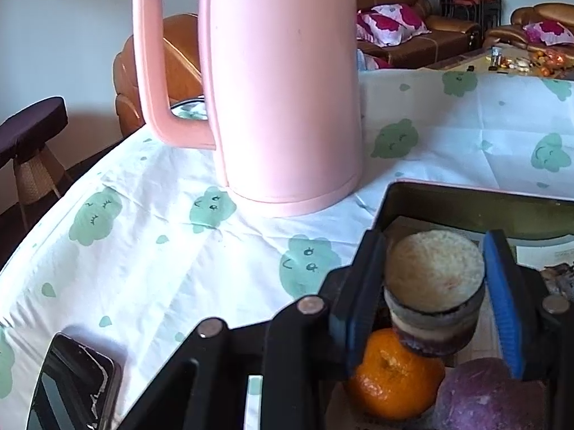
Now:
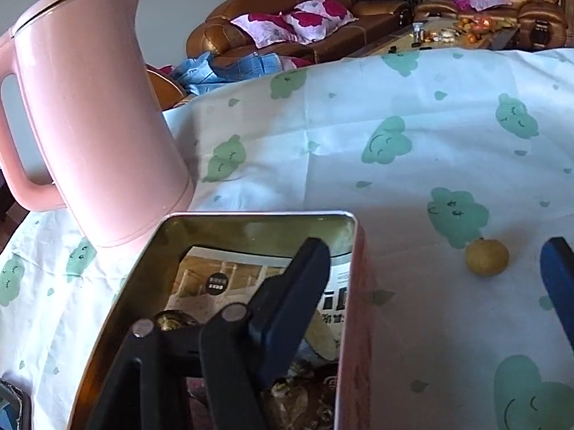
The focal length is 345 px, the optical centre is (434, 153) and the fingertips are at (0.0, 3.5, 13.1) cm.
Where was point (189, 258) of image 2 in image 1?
[396, 227]
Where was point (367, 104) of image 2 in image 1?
[532, 118]
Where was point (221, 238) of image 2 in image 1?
[442, 211]
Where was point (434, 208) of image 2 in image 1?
out of view
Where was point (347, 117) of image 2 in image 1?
[515, 126]
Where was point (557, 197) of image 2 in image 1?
out of view
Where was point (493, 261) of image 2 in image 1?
out of view
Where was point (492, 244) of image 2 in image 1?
out of view
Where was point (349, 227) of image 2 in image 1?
out of view
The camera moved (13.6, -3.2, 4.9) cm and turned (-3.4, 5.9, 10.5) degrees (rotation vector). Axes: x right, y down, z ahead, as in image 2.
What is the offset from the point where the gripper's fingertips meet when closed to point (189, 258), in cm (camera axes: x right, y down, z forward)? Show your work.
In image 1: (396, 227)
Lens distortion: too large to triangulate
Depth by eye: about 19.8 cm
Right of the camera: about -18.0 cm
Down from the camera: about 7.8 cm
From the fingertips = (right, down, depth) - fingertips = (-18.0, 7.8, 19.8) - (0.0, 3.5, 13.1) = (-18.0, 4.3, 6.7) cm
Between the fingers? no
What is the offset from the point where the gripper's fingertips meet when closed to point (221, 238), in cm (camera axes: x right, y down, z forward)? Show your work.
In image 1: (442, 211)
Lens distortion: too large to triangulate
Depth by eye: about 20.3 cm
Right of the camera: about -14.9 cm
Down from the camera: about 6.0 cm
From the fingertips = (right, down, depth) - fingertips = (-14.9, 6.0, 20.3) - (0.0, 3.5, 13.1) = (-14.9, 2.5, 7.2) cm
Between the fingers? no
